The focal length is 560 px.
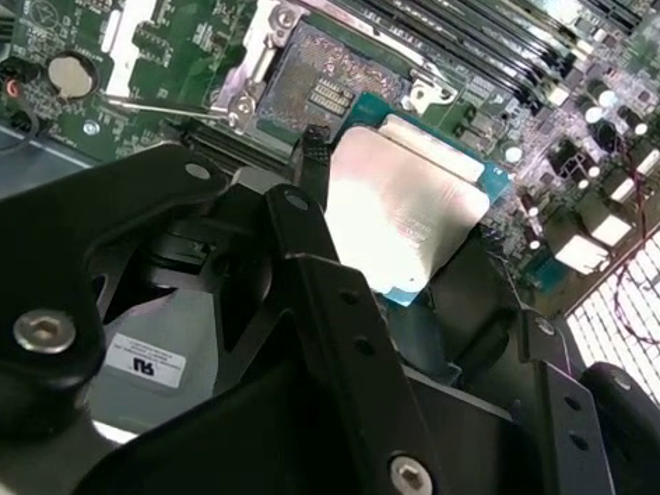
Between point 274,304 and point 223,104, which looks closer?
point 274,304

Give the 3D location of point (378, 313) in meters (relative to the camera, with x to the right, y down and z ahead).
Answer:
(0.007, 0.010, 0.085)

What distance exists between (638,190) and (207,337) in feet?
0.723

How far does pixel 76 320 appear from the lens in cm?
6.5

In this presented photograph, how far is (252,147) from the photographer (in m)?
0.286

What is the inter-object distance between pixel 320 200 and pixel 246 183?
16mm

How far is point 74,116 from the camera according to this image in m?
0.282

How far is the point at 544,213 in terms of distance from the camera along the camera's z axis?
299mm

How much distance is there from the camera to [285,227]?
0.099 meters

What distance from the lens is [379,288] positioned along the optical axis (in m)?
0.162

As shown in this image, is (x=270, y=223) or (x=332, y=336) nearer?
(x=332, y=336)

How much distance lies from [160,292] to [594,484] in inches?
3.02

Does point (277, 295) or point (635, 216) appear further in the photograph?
point (635, 216)

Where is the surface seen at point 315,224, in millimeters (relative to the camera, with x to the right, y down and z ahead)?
(-3, -4, 105)

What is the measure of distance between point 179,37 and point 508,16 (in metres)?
0.148

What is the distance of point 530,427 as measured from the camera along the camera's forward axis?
0.085 meters

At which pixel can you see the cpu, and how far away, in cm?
(396, 199), 14.5 cm

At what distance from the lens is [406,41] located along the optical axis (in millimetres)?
250
